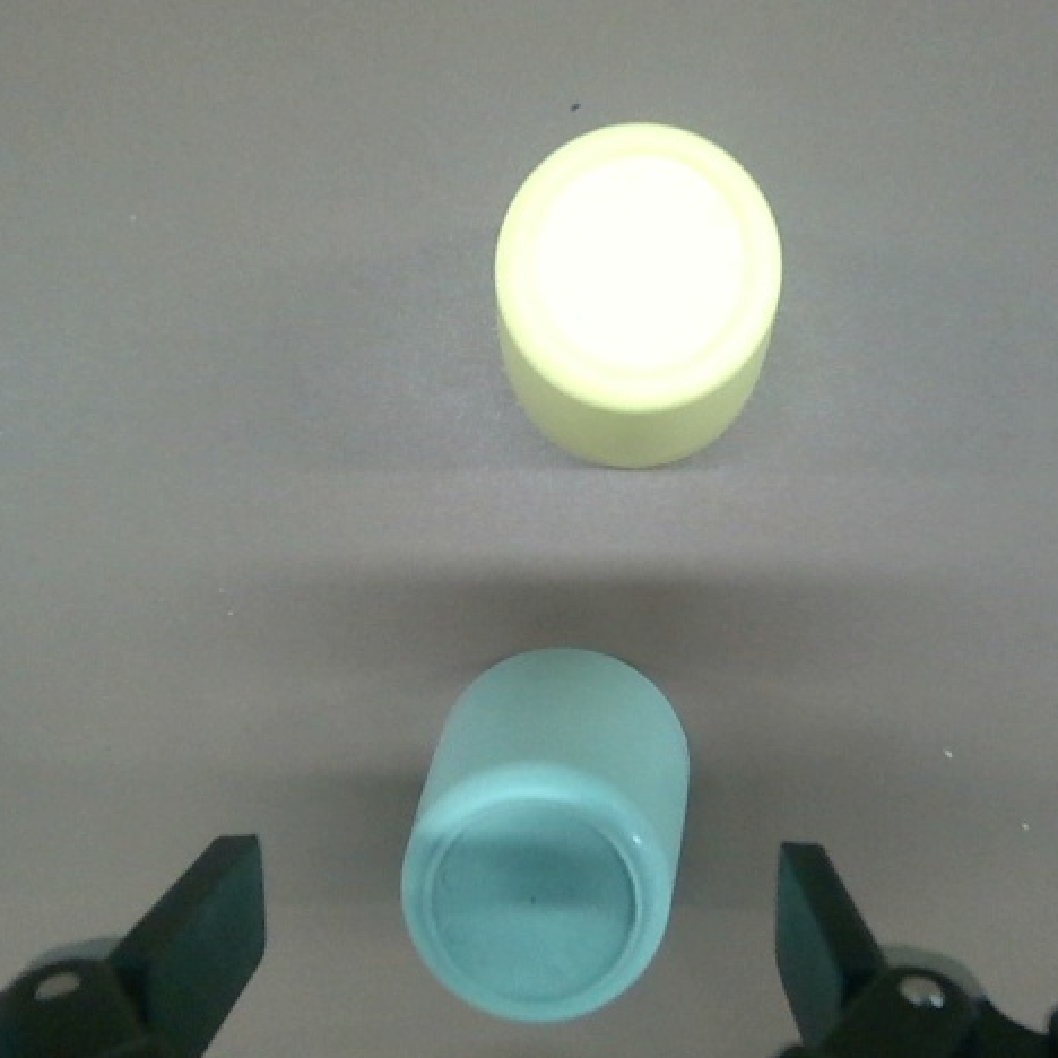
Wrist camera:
the blue cup breadth ... 2.2 in
the blue cup camera depth ... 7.1 in
